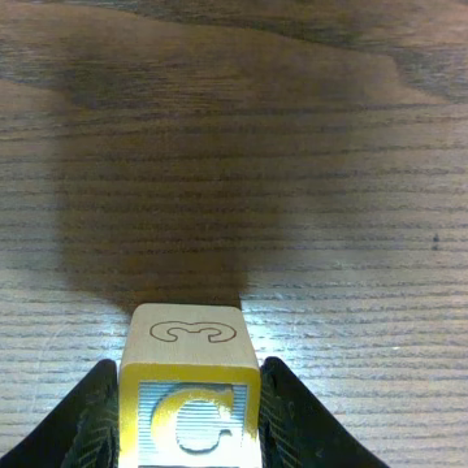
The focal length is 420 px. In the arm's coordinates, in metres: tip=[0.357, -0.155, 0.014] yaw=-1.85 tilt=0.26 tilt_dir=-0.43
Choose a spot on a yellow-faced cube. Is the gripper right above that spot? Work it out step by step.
Yellow-faced cube: pixel (189, 375)
Where the gripper would land: (178, 384)
Gap right in the image: about 0.002 m
Gap up in the image: about 0.008 m
Image right, in the arm's axes = (cos(yaw), sin(yaw)) = (cos(-1.85), sin(-1.85)) = (-0.276, -0.961)
Image up, in the arm's axes = (-sin(yaw), cos(yaw)) = (0.961, -0.276)
Move = gap right * image right + gap up * image up = 0.002 * (-0.276, -0.961) + 0.008 * (0.961, -0.276) = (0.007, -0.004) m
Goal = tip + move = (0.357, -0.155) + (0.007, -0.004) = (0.364, -0.159) m
Length of the move = sqrt(0.007^2 + (-0.004)^2) = 0.008 m
Lined up (within 0.02 m)? 0.008 < 0.02, so yes
